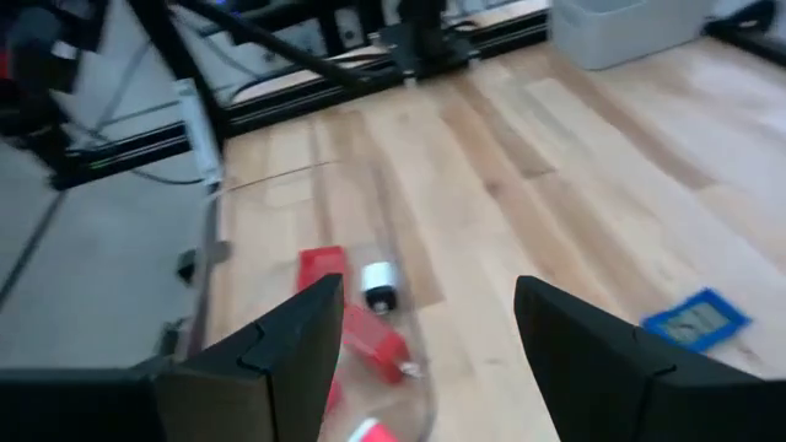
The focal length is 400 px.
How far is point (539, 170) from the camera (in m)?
0.451
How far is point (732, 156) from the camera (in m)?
0.409
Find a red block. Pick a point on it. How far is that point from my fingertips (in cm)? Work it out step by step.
Where the fingertips would meet: at (432, 292), depth ≈ 10.9 cm
Red block: at (372, 339), depth ≈ 29.5 cm
Ahead = object depth − fingertip depth = 29.5 − 10.9 = 18.6 cm
Right of the fingertips ≈ -2.6 cm
Down from the fingertips ≈ 6.7 cm
Distance = √(ahead² + right² + down²) = √(18.6² + (-2.6)² + 6.7²) = 19.9 cm
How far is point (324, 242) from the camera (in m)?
0.443
